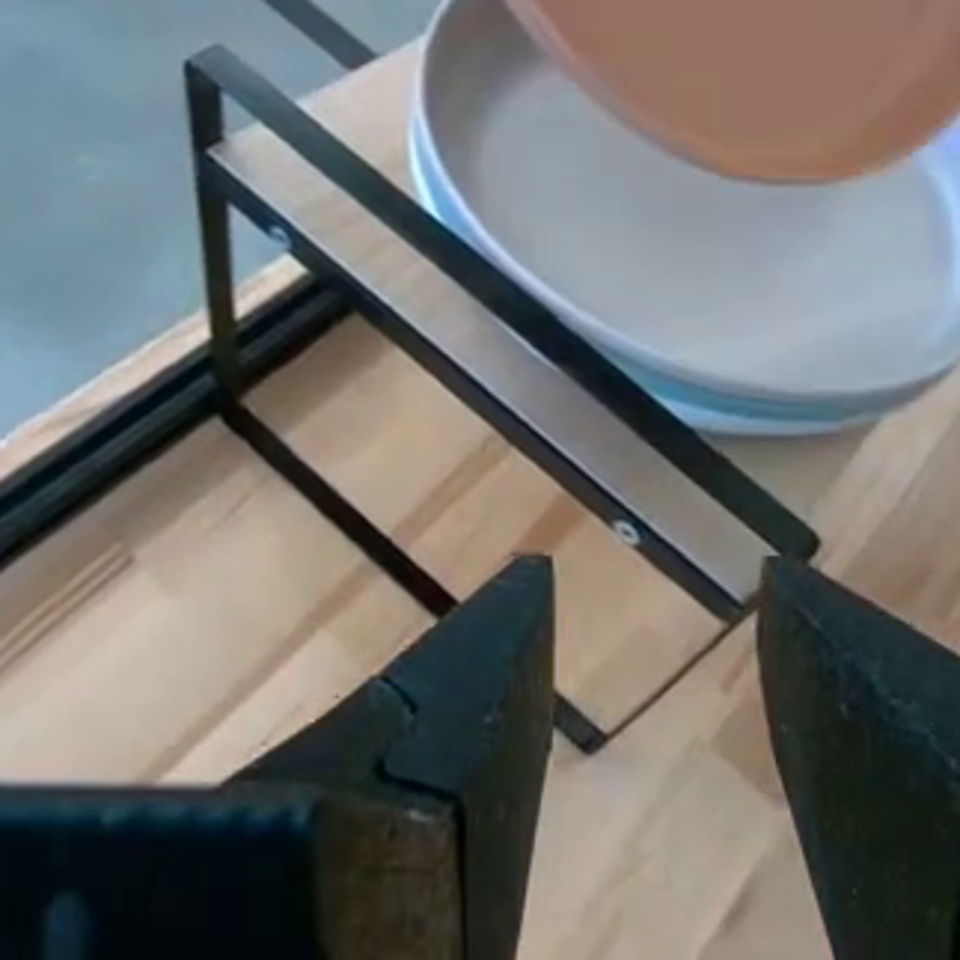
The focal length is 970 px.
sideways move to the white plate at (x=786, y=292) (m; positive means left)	-0.052
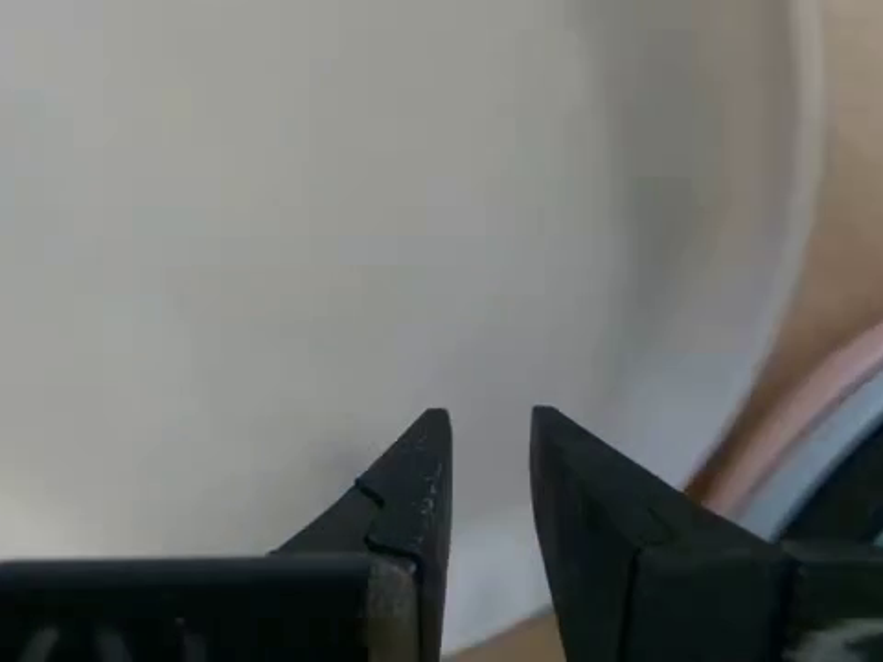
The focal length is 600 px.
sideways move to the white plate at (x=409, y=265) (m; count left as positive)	0.016
